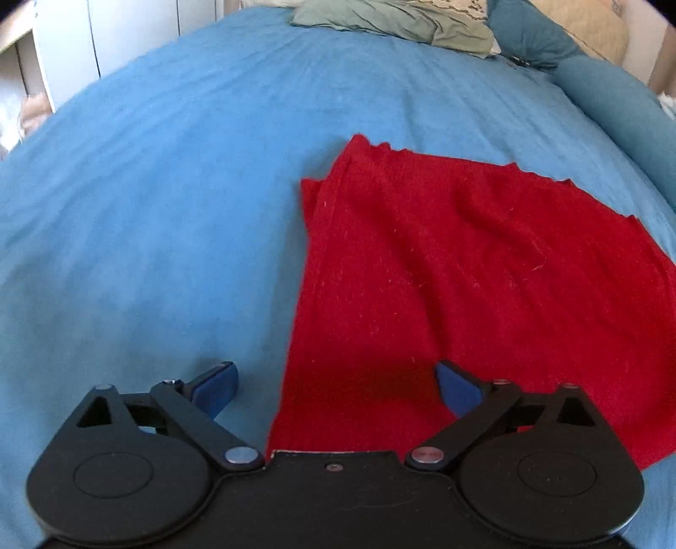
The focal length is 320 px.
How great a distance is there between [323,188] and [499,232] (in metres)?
0.127

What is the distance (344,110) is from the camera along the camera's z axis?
0.970ft

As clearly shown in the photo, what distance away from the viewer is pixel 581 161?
0.330 meters

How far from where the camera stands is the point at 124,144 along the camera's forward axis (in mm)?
238

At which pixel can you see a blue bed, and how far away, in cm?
[168,190], 20.2 cm

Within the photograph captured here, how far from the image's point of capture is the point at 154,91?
0.317 m

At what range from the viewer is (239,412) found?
131 mm

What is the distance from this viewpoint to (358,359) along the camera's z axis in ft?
0.473

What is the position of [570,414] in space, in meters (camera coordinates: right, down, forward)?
(0.076, 0.038, 0.075)

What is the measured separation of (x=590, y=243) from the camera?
204 millimetres

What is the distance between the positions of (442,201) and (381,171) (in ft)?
0.167

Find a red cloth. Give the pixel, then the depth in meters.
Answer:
[444,275], 0.171 meters

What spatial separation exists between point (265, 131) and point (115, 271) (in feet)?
0.589

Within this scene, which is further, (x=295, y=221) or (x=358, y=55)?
(x=358, y=55)

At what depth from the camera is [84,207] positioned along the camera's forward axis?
0.187 metres

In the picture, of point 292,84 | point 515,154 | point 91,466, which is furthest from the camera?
point 292,84

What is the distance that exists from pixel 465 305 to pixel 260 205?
0.142m

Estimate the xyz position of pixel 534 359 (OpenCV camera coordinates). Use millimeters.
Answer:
(113, 35, 148)
